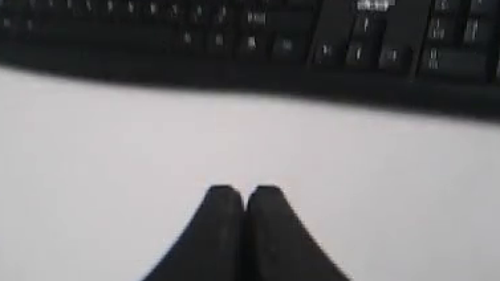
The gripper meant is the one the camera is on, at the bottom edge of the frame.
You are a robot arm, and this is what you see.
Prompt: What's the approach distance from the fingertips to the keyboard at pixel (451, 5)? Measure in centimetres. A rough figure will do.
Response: 25

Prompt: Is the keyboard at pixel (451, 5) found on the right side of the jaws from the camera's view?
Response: yes

